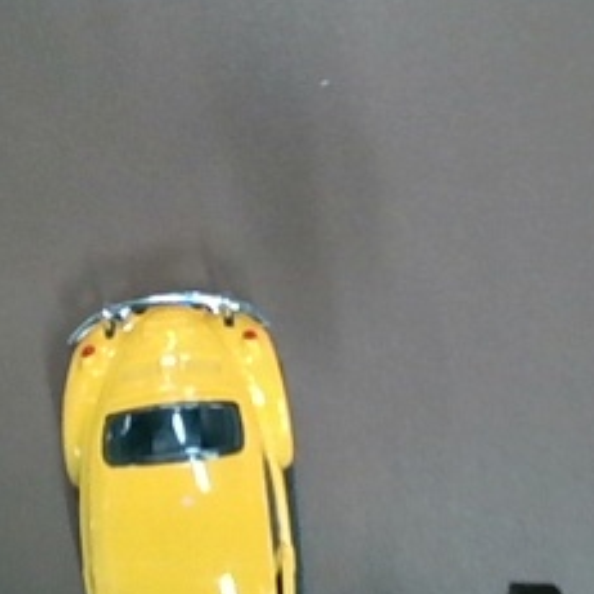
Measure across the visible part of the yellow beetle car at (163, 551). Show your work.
Real span ≈ 4.2 cm
Opposite edges: (83, 560), (295, 537)
Span in pixels = √((295 - 83)² + (560 - 537)²) = 213 px
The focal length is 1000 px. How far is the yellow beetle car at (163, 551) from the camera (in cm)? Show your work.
Distance from the camera = focal length × real span / span in pixels = 1000 × 4.2 / 213 = 19.7 cm
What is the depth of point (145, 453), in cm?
19.1
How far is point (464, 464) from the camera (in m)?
0.222
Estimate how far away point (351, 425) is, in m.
0.219
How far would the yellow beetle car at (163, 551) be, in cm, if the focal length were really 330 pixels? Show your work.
Distance from the camera = focal length × real span / span in pixels = 330 × 4.2 / 213 = 6.5 cm
